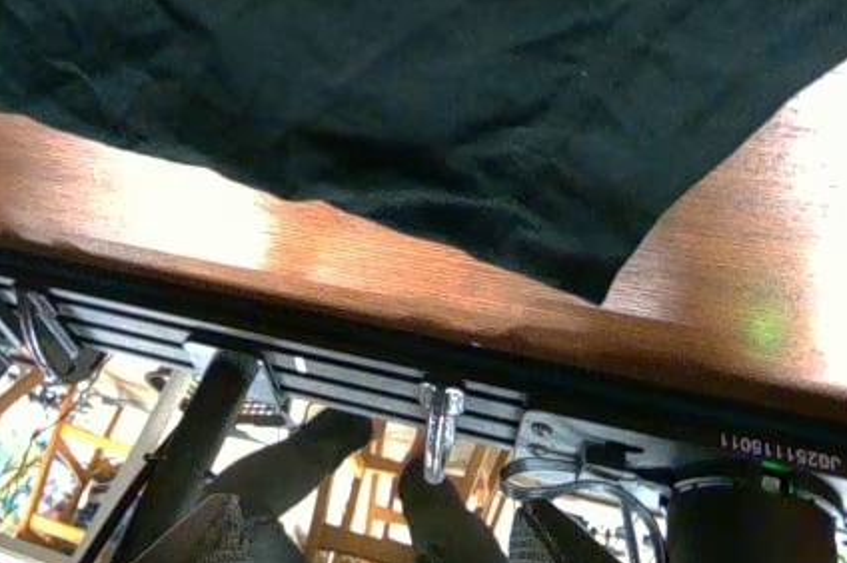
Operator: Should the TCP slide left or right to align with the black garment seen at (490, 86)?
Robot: Right, as far as I can tell.
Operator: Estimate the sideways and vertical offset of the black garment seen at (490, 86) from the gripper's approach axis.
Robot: It's 0.033 m to the right and 0.046 m up.
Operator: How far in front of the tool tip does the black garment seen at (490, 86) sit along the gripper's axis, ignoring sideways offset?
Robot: About 0.129 m.
